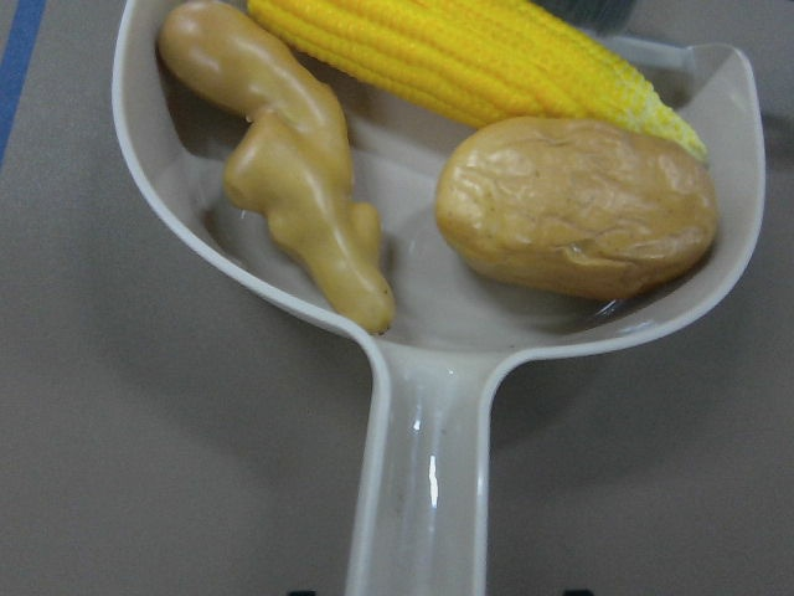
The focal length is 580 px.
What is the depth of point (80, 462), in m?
0.198
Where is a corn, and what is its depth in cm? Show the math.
Location: (480, 62)
Edges: (270, 31), (650, 85)
Size in the image = √((650 − 270)² + (85 − 31)²) = 384 px
Physical size ≈ 13.9 cm
Depth = focal length × physical size ÷ size in the image = 580 × 13.9 ÷ 384 = 21.0 cm
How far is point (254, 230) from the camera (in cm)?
21.5
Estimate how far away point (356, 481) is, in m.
0.207
